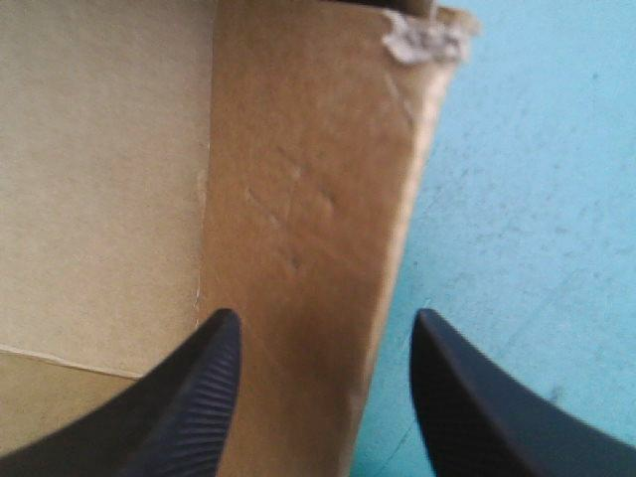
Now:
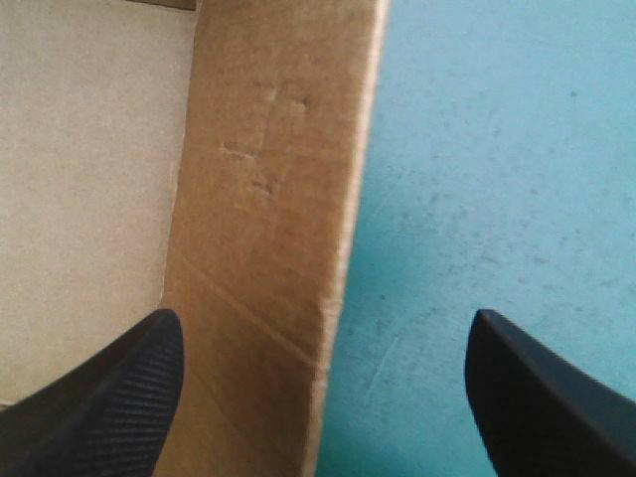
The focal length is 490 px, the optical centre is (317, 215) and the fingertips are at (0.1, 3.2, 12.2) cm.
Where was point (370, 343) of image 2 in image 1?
[403, 305]
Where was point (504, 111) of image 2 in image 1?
[531, 92]
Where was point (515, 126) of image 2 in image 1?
[540, 106]
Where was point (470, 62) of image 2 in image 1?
[502, 46]
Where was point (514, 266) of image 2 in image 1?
[537, 235]
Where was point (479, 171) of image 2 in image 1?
[506, 148]
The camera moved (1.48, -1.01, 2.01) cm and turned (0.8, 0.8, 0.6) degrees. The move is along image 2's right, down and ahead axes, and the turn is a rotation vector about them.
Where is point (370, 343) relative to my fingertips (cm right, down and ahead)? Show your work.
Same point in image 1: (403, 305)
Lens distortion: small
Corrected for the turn = (403, 305) rotated by (-0.8, -0.8, -0.6) degrees = (397, 311)
Shift in y = 311 - 343 = -32 px
Pixels from centre = 311 - 215 = 96 px
Depth = (focal length * move down - pixels from centre * move ahead) / shift = (490 * (-1.01) - 96 * 2.01) / (-32) = (-494.9 - 192.96) / (-32) = -687.86 / (-32) = 21.5 cm
Right of the camera = (x - centre x) * depth / focal length = (370 - 317) * 21.5 / 490 = 2.3 cm
Down from the camera = (y - centre y) * depth / focal length = (343 - 215) * 21.5 / 490 = 5.6 cm
From the fingertips = (right, down, depth) - fingertips = (2.3, 5.6, 21.5) - (0.1, 3.2, 12.2) = (2.2, 2.4, 9.3) cm
Between the fingers? no
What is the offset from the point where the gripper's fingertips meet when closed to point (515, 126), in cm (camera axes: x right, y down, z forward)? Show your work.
Same point in image 1: (540, 106)
Lens distortion: small
Corrected for the turn = (540, 106) rotated by (-0.8, -0.8, -0.6) degrees = (530, 112)
Shift in x = 530 - 515 = 15 px
Pixels from centre = 530 - 317 = 213 px
Depth = (focal length * move right - pixels from centre * move ahead) / shift = (490 * 1.48 - 213 * 2.01) / 15 = (725.2 - 428.13) / 15 = 297.07 / 15 = 19.8 cm
Right of the camera = (x - centre x) * depth / focal length = (515 - 317) * 19.8 / 490 = 8.0 cm
Down from the camera = (y - centre y) * depth / focal length = (126 - 215) * 19.8 / 490 = -3.6 cm
From the fingertips = (right, down, depth) - fingertips = (8.0, -3.6, 19.8) - (0.1, 3.2, 12.2) = (7.9, -6.8, 7.6) cm
Between the fingers? no
